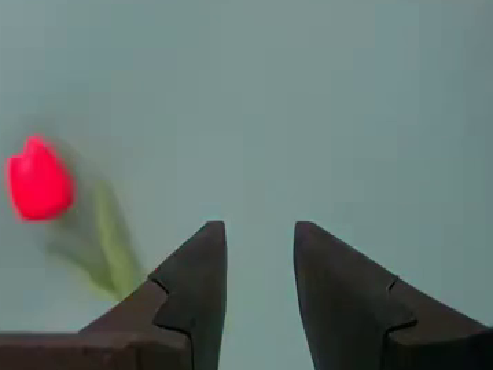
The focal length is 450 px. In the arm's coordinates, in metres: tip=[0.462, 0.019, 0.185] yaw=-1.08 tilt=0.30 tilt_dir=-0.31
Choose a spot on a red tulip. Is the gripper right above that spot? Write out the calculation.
Red tulip: pixel (43, 186)
Going straight down, the gripper lands at: (177, 156)
Offset right in the picture ≈ -0.081 m
Offset up in the picture ≈ -0.011 m
Picture right, in the arm's axes = (cos(yaw), sin(yaw)) = (cos(-1.08), sin(-1.08)) = (0.471, -0.882)
Picture up, in the arm's axes = (-sin(yaw), cos(yaw)) = (0.882, 0.471)
Move = offset right × picture right + offset up × picture up = -0.081 × (0.471, -0.882) + (-0.011) × (0.882, 0.471) = (-0.048, 0.066) m
Target = tip + move = (0.462, 0.019) + (-0.048, 0.066) = (0.414, 0.085) m
Distance to move = √((-0.048)² + 0.066²) = 0.082 m
Lined up (within 0.02 m)? 0.082 ≥ 0.02, so no
